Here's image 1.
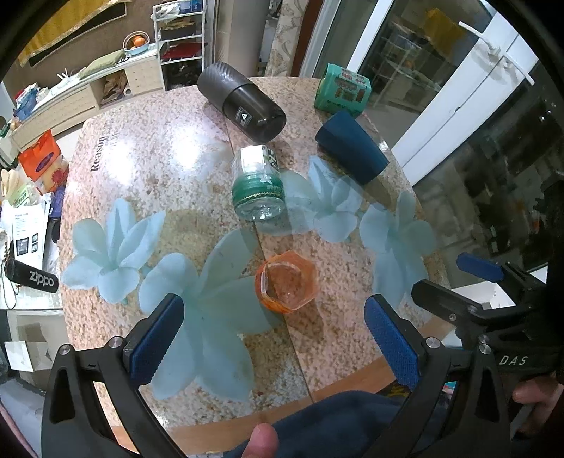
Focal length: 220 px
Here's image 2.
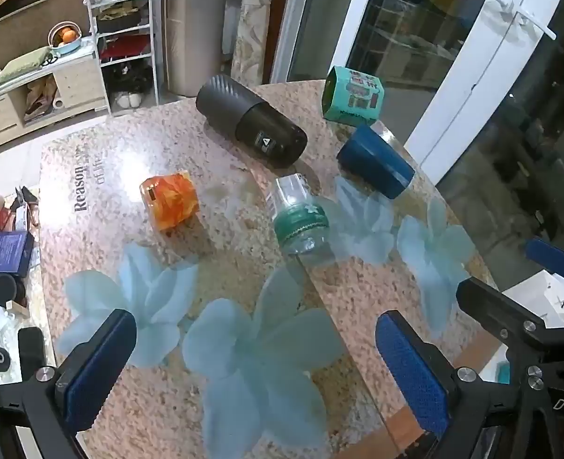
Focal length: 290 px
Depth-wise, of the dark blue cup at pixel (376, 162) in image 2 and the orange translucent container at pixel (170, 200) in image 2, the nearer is the orange translucent container.
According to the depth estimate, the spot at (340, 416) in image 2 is 27.6cm from the camera.
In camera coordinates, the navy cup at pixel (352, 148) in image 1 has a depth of 30.5cm.
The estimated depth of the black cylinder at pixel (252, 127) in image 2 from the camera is 38.9cm.
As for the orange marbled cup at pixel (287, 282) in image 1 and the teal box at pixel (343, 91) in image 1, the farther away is the teal box.
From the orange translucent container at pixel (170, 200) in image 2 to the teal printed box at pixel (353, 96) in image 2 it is 35.5cm.
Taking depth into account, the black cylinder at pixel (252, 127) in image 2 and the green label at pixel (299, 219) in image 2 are 16.1cm apart.
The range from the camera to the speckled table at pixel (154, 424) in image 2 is 23.1cm.
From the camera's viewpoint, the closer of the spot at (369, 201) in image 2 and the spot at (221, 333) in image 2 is the spot at (221, 333) in image 2.
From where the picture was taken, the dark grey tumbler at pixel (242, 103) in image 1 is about 28.2cm away.
